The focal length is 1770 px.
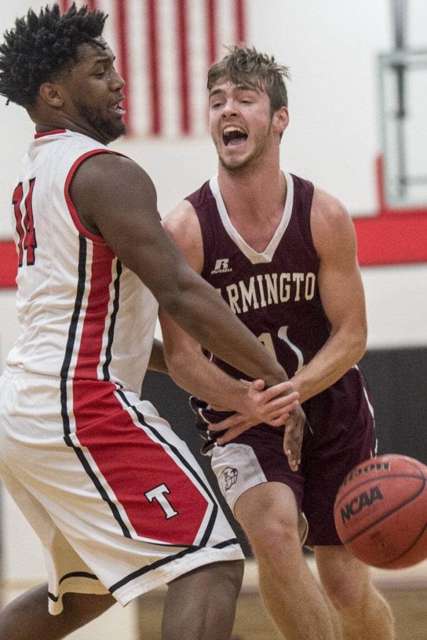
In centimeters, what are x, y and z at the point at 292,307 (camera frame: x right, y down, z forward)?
(28, -5, 631)

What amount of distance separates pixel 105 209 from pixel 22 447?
0.69m

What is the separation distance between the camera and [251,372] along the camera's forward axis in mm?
4957

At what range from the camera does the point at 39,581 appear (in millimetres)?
10945

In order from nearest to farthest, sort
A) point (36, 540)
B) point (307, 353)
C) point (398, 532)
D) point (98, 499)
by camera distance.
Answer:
point (98, 499)
point (398, 532)
point (307, 353)
point (36, 540)

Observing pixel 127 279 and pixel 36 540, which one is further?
pixel 36 540

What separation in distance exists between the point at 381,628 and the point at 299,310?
1.19 m

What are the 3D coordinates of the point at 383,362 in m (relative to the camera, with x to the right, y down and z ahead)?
(1.02, 0.26, 10.62)

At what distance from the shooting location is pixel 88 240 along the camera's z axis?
4641 mm

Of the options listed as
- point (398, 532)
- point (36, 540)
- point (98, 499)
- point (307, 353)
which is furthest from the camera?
point (36, 540)

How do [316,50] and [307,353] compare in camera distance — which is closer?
[307,353]

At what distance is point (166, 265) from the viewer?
4.58 metres

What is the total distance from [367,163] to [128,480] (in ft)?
24.1

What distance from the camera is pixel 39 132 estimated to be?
5094mm

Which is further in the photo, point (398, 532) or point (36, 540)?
point (36, 540)

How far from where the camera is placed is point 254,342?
189 inches

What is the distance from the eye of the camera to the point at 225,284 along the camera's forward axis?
20.4 feet

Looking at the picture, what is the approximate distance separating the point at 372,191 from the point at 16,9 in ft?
8.67

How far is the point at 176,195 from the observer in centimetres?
1174

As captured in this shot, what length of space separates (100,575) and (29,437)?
0.41 meters

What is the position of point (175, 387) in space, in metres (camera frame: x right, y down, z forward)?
(-0.22, 0.39, 10.32)

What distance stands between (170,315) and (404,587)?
5.04 m

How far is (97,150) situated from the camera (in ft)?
15.4
